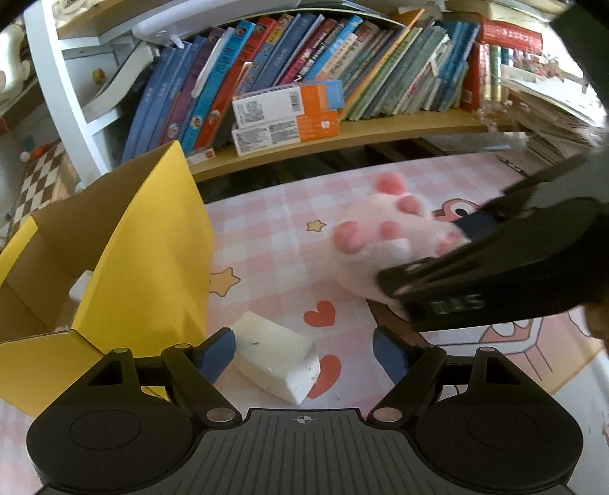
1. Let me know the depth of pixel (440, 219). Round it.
Pixel (440, 219) appears at a camera distance of 11 in.
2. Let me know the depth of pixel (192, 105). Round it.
Pixel (192, 105) appears at a camera distance of 14 in.
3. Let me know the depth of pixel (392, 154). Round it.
Pixel (392, 154) appears at a camera distance of 22 in.
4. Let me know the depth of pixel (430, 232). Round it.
Pixel (430, 232) appears at a camera distance of 7 in.
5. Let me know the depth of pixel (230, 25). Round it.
Pixel (230, 25) appears at a camera distance of 11 in.
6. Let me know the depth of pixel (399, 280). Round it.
Pixel (399, 280) appears at a camera distance of 6 in.
